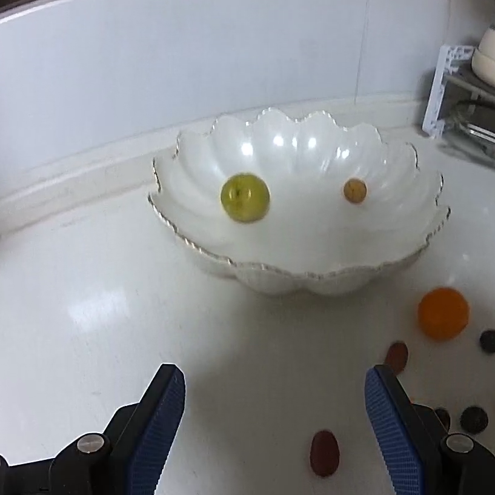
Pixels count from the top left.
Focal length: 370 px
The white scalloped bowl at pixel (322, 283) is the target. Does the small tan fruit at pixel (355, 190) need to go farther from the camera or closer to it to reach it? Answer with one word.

closer

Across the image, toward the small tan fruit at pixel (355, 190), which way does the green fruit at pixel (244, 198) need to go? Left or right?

right

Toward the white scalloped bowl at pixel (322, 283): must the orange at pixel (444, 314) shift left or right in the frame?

left

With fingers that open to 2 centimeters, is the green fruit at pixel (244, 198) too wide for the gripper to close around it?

yes

